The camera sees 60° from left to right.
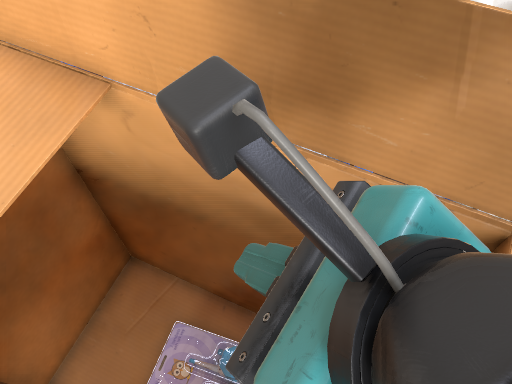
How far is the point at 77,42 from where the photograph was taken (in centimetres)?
40.4

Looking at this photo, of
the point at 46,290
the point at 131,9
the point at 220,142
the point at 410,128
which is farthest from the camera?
the point at 46,290

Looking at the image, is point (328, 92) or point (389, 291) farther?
point (328, 92)

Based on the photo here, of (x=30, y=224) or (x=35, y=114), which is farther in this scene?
(x=30, y=224)

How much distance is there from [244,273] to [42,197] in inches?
18.39

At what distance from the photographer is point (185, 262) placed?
2.583 ft

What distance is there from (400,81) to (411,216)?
0.17 metres

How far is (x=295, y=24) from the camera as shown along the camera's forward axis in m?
0.30

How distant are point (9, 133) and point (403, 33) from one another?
1.089ft

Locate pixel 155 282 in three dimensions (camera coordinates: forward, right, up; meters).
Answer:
(0.891, -0.202, -0.182)

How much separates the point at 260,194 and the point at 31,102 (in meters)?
0.23

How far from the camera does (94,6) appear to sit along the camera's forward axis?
0.36 m

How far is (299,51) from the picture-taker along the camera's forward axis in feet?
1.03

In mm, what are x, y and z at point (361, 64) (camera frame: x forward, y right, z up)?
(300, 71, 86)

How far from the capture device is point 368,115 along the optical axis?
325 millimetres

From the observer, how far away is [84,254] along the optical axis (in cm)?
75.2

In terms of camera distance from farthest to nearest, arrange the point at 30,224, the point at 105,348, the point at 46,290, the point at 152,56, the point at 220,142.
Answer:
the point at 105,348
the point at 46,290
the point at 30,224
the point at 152,56
the point at 220,142

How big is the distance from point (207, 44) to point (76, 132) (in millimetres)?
271

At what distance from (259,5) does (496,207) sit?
0.750 feet

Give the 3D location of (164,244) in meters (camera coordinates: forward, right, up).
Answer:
(0.755, -0.156, -0.090)

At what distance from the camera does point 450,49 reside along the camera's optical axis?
0.879ft

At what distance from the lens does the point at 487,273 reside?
0.411 ft

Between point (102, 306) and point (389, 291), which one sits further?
point (102, 306)
